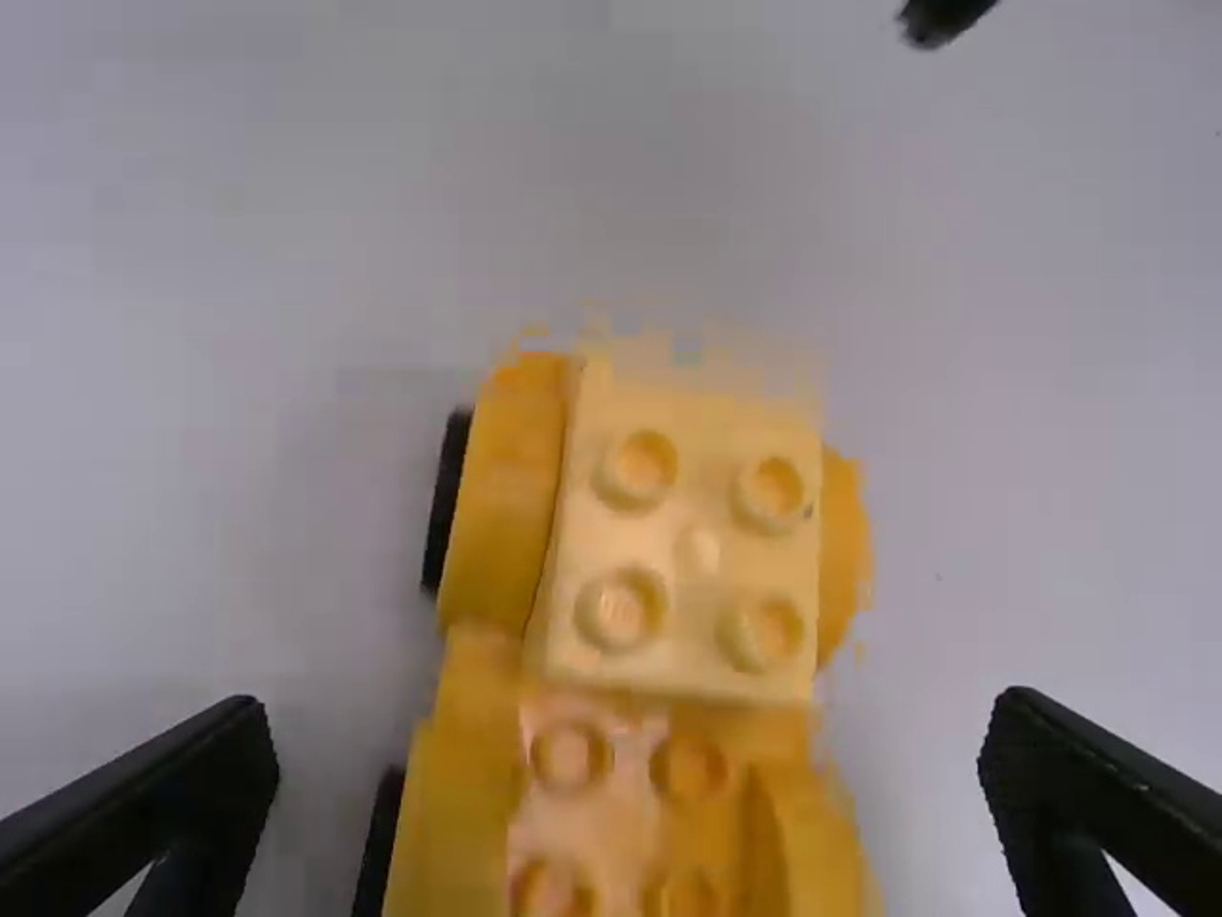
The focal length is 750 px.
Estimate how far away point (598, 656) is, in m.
0.080
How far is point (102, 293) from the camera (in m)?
0.116
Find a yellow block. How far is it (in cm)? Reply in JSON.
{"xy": [680, 577], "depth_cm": 8.4}
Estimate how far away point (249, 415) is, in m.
0.116
